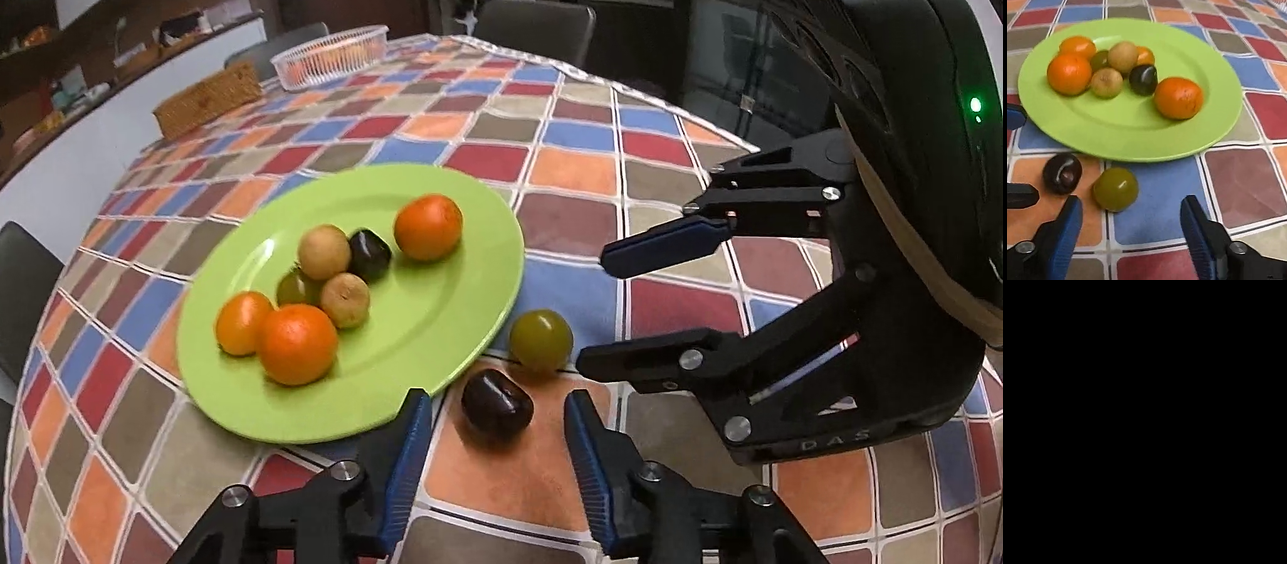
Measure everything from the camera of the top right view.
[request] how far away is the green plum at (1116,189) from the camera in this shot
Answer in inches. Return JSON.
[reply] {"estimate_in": 5.7}
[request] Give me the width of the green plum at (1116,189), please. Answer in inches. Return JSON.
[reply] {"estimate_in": 1.2}
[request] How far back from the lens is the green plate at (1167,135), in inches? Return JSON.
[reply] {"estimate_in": 7.3}
